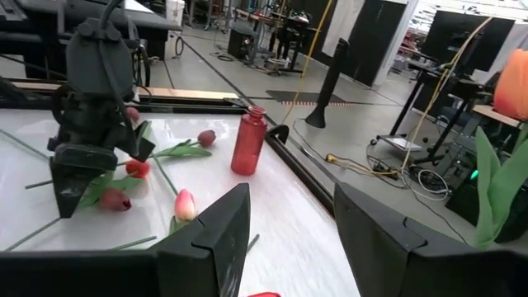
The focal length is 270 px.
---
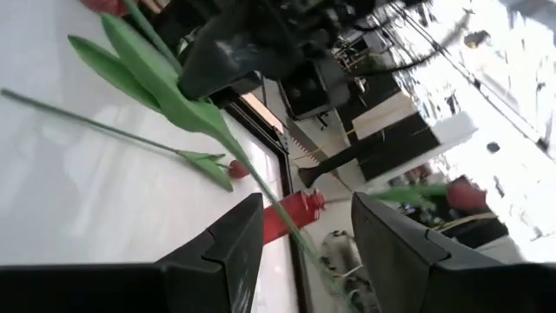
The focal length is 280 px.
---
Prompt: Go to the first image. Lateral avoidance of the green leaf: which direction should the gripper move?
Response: right

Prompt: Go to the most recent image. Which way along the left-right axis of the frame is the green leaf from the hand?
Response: left

